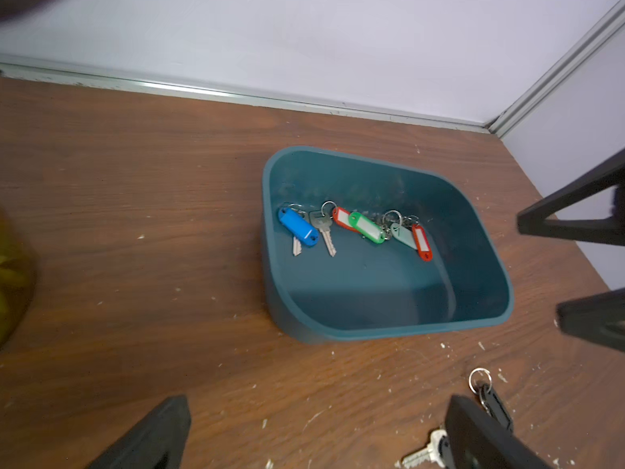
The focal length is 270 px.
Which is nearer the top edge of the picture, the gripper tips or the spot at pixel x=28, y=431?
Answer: the gripper tips
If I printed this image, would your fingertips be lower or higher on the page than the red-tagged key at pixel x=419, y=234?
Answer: lower
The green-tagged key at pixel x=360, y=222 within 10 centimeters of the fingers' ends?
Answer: no
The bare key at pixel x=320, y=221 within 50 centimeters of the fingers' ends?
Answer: yes
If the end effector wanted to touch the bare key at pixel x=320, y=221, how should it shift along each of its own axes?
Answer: right: 1.0 centimeters, down: 2.4 centimeters and forward: 21.8 centimeters
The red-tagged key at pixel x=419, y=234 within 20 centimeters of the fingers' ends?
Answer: no
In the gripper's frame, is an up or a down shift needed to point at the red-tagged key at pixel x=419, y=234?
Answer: down
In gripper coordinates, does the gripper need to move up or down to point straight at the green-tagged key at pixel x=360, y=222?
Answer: down
